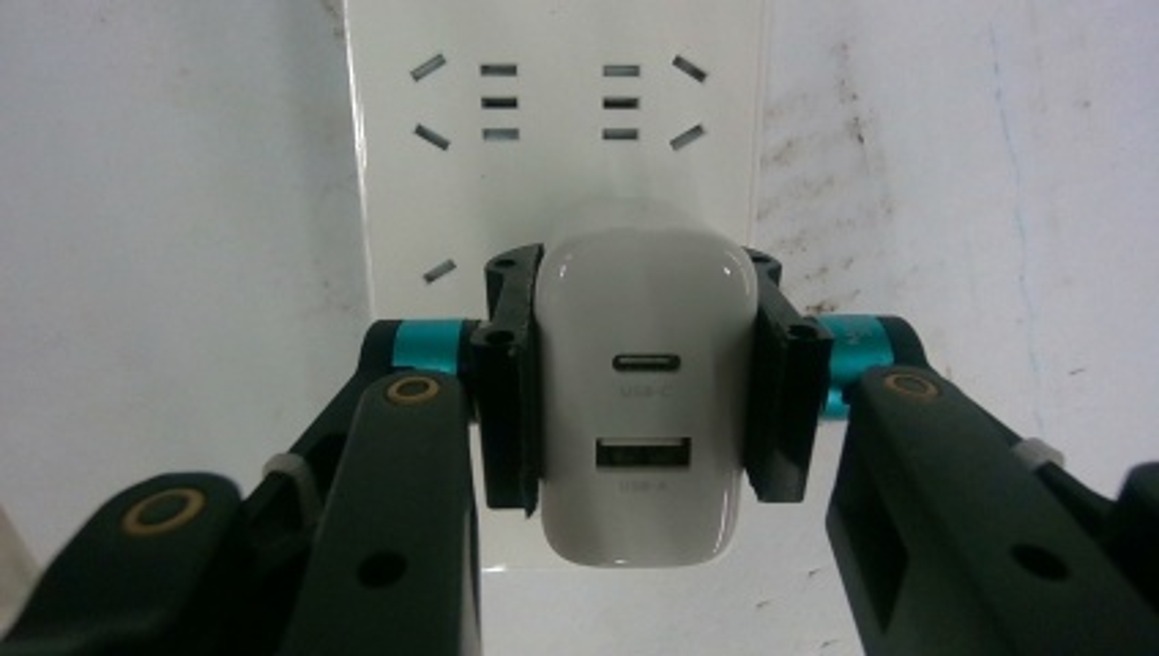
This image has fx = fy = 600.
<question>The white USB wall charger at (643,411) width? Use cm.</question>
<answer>~3 cm.</answer>
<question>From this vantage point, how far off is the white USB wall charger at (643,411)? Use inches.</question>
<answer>~4 in.</answer>
